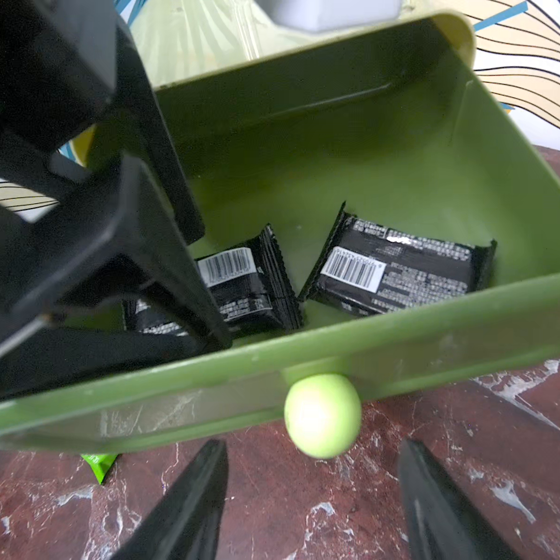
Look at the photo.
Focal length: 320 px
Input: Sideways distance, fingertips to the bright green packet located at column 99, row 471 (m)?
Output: Left: 0.172 m.
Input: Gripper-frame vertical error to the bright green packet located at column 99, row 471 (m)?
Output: Down: 0.157 m.
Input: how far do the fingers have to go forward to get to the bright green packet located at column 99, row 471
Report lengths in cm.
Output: 9.7 cm.
